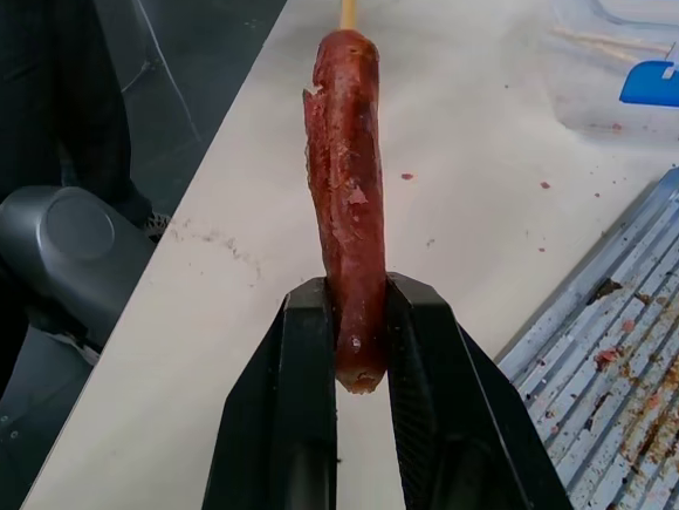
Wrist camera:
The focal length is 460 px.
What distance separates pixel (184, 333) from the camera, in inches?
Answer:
7.3 in
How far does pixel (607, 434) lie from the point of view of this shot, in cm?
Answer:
16.2 cm
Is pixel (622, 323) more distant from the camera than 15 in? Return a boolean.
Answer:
false
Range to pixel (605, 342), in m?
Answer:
0.184 m
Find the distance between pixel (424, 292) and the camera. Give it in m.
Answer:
0.084 m
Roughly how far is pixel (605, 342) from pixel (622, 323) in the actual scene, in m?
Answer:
0.014 m
